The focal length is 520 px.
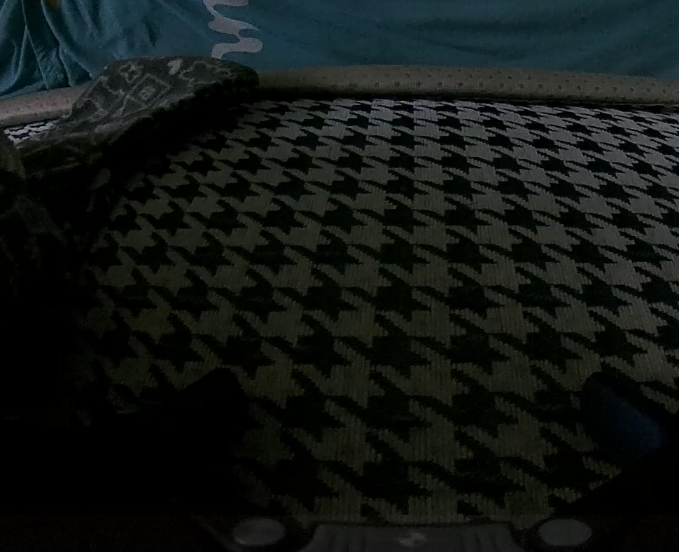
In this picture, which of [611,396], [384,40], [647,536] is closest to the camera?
[647,536]

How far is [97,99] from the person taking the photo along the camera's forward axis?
11.09 inches

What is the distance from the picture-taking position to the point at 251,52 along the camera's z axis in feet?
1.114

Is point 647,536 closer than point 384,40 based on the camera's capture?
Yes

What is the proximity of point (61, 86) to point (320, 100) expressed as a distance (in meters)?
0.225

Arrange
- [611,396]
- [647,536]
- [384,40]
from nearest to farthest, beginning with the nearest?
[647,536] < [611,396] < [384,40]

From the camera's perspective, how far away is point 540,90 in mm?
301

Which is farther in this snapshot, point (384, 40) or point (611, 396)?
point (384, 40)

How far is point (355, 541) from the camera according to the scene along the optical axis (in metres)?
0.058

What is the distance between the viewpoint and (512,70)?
1.030 feet

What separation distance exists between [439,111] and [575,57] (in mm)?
114

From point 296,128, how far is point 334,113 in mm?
27

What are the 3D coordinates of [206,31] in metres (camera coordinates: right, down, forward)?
(-0.099, -0.172, 0.337)

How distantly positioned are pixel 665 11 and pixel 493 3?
13.0cm

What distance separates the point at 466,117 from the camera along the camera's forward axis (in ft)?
0.923

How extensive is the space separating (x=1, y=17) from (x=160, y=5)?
16.4 centimetres

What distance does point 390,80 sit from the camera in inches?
12.45

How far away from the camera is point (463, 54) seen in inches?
12.44

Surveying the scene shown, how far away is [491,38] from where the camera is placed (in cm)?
30.9

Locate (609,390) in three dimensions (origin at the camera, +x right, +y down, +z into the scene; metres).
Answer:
(0.061, 0.027, 0.107)

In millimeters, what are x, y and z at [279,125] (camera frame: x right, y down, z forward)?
(-34, -83, 281)

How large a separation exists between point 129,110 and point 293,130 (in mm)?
96
